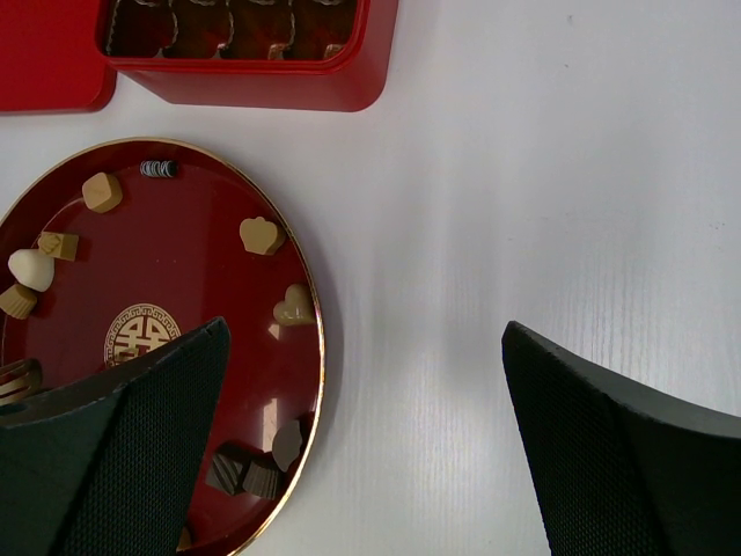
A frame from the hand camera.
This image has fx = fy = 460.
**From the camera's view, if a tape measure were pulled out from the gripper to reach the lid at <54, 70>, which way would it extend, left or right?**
left

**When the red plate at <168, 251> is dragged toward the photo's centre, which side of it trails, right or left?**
left

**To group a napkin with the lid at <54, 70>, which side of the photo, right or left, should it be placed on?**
left

